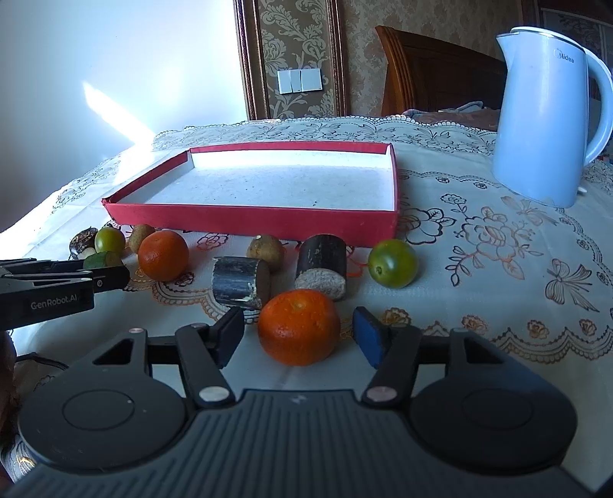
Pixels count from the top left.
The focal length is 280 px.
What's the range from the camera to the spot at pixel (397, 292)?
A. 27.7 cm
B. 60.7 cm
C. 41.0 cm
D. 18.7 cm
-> D. 18.7 cm
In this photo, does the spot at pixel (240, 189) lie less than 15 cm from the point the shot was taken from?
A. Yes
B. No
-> B. No
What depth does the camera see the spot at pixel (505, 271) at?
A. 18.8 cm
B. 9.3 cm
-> A. 18.8 cm
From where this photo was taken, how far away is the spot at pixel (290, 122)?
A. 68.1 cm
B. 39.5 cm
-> A. 68.1 cm
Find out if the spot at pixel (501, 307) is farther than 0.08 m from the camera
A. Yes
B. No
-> A. Yes
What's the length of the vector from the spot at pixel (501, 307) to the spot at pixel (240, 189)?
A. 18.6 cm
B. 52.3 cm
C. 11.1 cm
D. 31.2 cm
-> D. 31.2 cm
